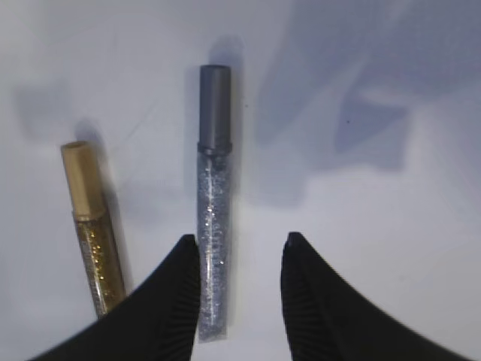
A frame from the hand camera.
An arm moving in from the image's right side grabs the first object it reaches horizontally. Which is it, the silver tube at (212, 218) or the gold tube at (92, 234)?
the silver tube
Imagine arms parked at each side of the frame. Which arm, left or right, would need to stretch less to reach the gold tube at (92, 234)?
left
